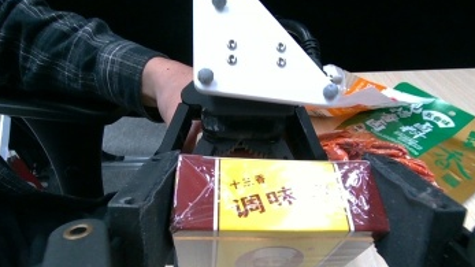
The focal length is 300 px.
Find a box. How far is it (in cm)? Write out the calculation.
Pixel: (278, 219)
Edges: (173, 232), (386, 232)
Apparent size = 386 - 173 = 213 px
Physical size: about 5.4 cm
Distance from the camera = focal length * physical size / apparent size = 300 * 5.4 / 213 = 7.6 cm
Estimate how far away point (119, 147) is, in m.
1.366
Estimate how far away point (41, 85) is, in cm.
32.4
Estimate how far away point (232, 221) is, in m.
0.072
